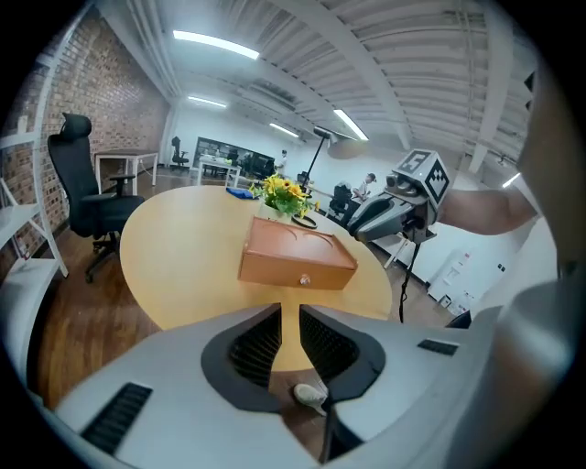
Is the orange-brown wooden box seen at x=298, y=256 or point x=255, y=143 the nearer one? the orange-brown wooden box seen at x=298, y=256
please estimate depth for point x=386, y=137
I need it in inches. 110.1 inches
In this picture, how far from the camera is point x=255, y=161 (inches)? 187.5 inches
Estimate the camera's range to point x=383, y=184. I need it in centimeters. 299.1 centimeters
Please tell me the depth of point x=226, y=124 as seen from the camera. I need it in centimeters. 373.0 centimeters
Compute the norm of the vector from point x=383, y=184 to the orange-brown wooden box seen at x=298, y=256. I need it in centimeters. 375.5 centimeters
